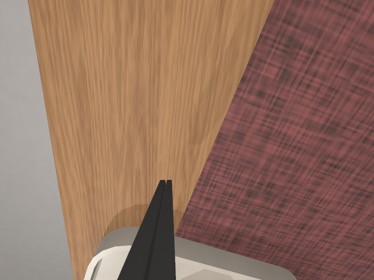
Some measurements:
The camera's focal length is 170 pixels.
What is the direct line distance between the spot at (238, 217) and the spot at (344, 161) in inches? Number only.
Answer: 3.3
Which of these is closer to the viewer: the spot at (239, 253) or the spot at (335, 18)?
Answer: spot at (335, 18)
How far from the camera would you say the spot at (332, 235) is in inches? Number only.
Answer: 5.6
